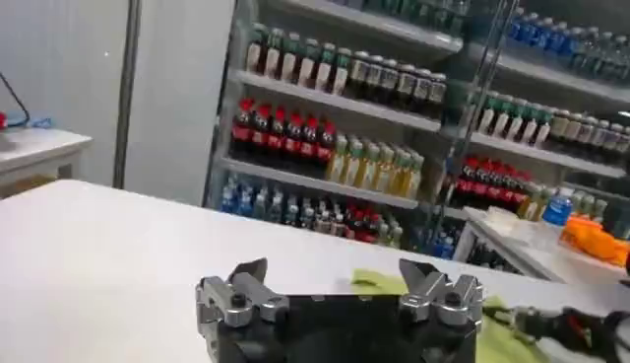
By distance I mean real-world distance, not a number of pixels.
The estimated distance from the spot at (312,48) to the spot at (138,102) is 1.13 m.
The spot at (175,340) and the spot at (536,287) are 0.76 m apart.
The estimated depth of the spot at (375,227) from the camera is 1.50 m.
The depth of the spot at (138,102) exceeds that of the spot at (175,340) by 1.50 m.
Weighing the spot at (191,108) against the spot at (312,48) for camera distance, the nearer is the spot at (312,48).
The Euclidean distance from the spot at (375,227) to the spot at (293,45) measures 0.86 m.
